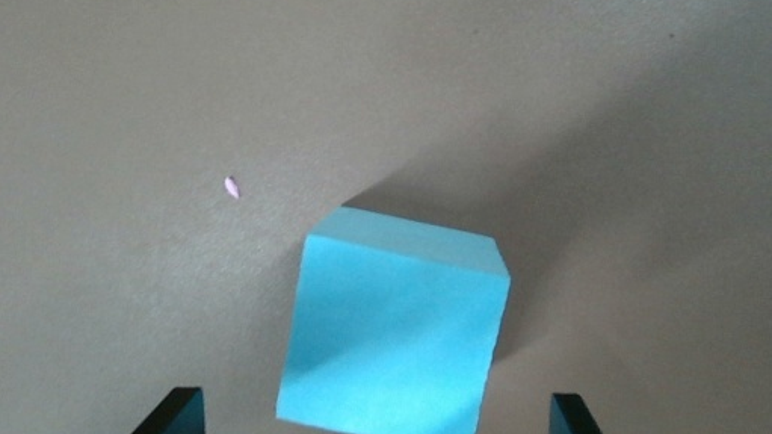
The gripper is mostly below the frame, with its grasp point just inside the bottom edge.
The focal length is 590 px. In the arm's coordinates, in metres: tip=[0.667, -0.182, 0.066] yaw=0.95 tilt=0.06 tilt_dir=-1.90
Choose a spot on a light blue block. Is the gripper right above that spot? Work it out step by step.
Light blue block: pixel (393, 337)
Where the gripper would land: (382, 404)
Error right in the picture ≈ 0.003 m
Error up in the picture ≈ 0.021 m
Picture right, in the arm's axes = (cos(yaw), sin(yaw)) = (cos(0.95), sin(0.95)) = (0.582, 0.813)
Picture up, in the arm's axes = (-sin(yaw), cos(yaw)) = (-0.813, 0.582)
Move = error right · picture right + error up · picture up = 0.003 · (0.582, 0.813) + 0.021 · (-0.813, 0.582) = (-0.015, 0.015) m
New position = tip + move = (0.667, -0.182) + (-0.015, 0.015) = (0.652, -0.167) m
Length of the move = √((-0.015)² + 0.015²) = 0.021 m
Lined up (within 0.02 m)? 0.021 ≥ 0.02, so no
